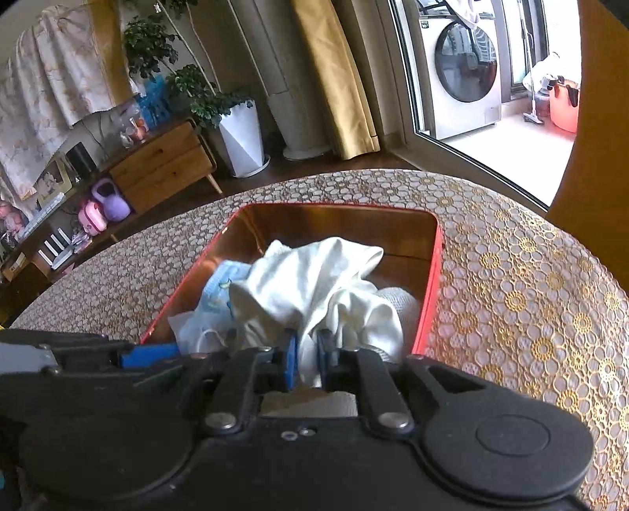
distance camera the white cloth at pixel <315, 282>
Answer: 147 mm
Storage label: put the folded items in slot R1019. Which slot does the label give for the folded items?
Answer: R1019
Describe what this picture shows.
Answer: A black gripper reaches toward a reddish bin holding crumpled fabric on a patterned round table, with a potted plant, a wooden cabinet and a washing machine in the background.
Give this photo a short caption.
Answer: Gripper over a bin of fabric at home
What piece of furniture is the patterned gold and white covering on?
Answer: A round table
